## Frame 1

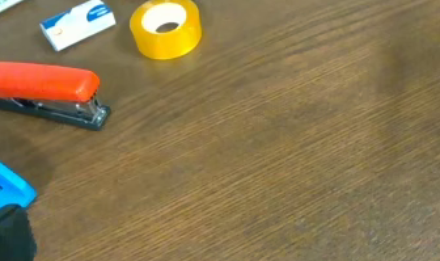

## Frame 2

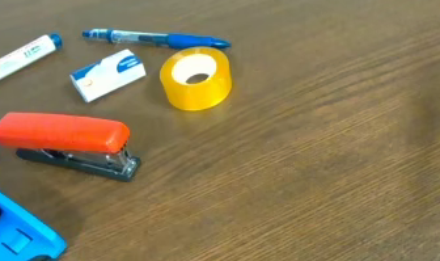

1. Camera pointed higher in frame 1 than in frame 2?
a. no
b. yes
a
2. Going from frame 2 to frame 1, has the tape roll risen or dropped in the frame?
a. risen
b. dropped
a
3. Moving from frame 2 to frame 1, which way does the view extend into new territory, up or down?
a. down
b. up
a
